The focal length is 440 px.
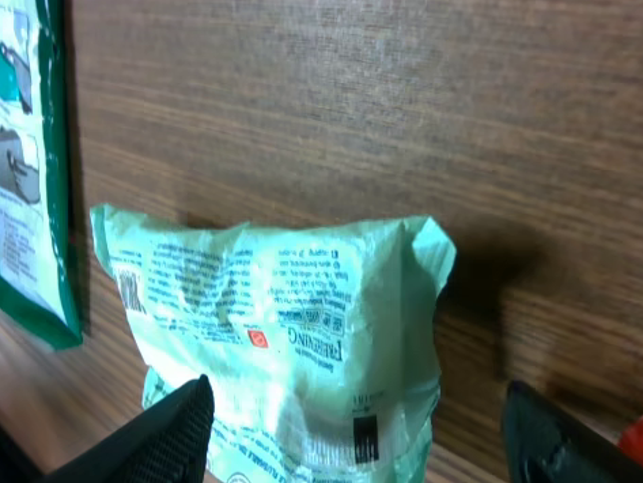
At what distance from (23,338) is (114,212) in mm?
216

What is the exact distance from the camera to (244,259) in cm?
10.3

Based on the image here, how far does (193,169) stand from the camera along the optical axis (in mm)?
153

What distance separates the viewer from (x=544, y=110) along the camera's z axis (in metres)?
0.08

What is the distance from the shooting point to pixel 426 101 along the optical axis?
0.320ft

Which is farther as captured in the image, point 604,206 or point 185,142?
point 185,142

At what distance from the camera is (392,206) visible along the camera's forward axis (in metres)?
0.11

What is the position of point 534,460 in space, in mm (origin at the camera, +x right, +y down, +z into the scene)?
(38, 39, 76)

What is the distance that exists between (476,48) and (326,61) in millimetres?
39

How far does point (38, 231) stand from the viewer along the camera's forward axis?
0.722ft

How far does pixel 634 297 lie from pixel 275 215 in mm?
94

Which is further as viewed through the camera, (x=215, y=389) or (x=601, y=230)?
(x=215, y=389)

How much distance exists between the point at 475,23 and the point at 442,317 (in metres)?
0.07

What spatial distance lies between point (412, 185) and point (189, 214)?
89 mm

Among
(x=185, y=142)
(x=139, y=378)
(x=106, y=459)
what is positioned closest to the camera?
(x=106, y=459)

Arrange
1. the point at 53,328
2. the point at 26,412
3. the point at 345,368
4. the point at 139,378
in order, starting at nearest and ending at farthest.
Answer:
the point at 345,368
the point at 139,378
the point at 53,328
the point at 26,412

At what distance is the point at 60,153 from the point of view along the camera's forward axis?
0.649 ft

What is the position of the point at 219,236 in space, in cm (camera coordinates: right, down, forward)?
(-2.6, -0.1, 11.7)

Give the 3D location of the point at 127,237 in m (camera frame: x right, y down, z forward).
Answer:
(-0.057, -0.001, 0.134)

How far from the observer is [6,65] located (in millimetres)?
195

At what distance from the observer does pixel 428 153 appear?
10.0 cm

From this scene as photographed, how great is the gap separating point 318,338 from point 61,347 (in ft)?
0.64

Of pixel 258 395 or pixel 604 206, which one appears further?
pixel 258 395
